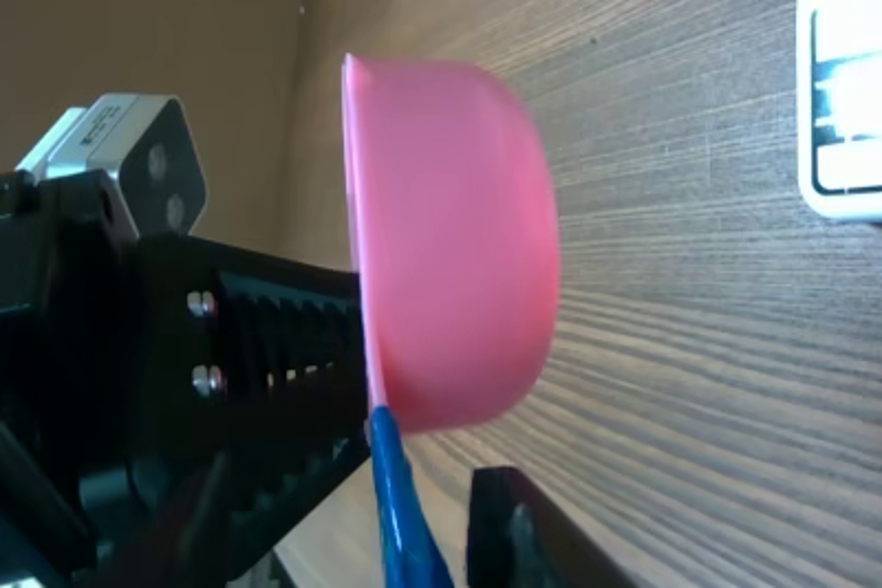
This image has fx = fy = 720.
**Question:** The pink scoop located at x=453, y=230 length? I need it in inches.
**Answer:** Looks like 2.4 in.

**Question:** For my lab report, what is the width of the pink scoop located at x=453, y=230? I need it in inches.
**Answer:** 1.2 in, roughly.

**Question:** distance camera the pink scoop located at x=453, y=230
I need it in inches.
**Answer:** The pink scoop located at x=453, y=230 sits about 4.2 in away.

